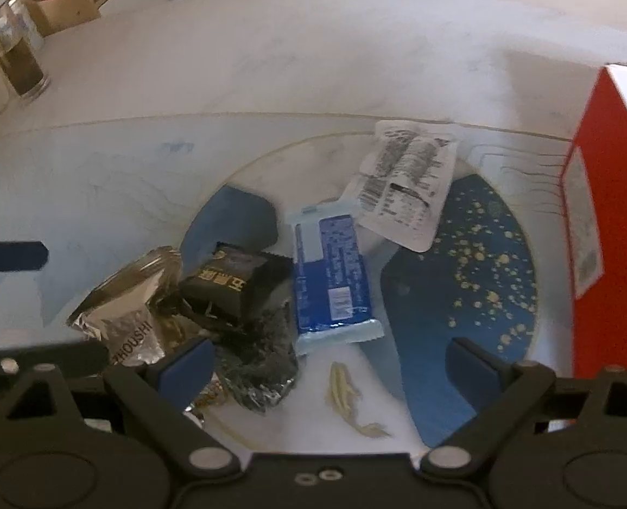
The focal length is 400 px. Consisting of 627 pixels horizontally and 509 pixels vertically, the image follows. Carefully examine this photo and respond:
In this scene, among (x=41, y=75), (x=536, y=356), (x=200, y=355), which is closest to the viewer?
(x=200, y=355)

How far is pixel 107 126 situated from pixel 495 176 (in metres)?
0.347

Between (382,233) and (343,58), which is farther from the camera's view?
(343,58)

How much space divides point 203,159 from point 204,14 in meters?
0.279

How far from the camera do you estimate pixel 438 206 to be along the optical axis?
0.252 metres

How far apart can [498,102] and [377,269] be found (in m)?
0.188

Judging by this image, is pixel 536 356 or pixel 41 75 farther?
pixel 41 75

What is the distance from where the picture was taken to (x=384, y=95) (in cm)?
31.8

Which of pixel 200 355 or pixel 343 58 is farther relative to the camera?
pixel 343 58

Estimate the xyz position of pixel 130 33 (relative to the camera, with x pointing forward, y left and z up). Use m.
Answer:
(0.464, 0.251, 0.300)

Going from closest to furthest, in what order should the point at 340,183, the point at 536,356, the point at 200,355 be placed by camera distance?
the point at 200,355
the point at 536,356
the point at 340,183

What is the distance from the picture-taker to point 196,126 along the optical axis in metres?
0.329

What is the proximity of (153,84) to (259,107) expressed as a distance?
141 mm

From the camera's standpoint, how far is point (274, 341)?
20.1 centimetres

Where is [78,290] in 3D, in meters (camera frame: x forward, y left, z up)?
(0.262, 0.169, -0.024)

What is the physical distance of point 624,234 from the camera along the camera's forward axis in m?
0.155

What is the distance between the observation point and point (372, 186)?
0.873 ft

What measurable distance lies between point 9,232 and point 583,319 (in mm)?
454

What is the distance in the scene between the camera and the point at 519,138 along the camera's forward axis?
0.914 feet

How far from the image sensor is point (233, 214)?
27.3cm

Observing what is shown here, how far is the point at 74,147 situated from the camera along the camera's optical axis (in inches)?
13.83

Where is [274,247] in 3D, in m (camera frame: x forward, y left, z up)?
(0.255, 0.024, 0.004)

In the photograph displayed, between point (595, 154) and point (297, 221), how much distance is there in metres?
0.184
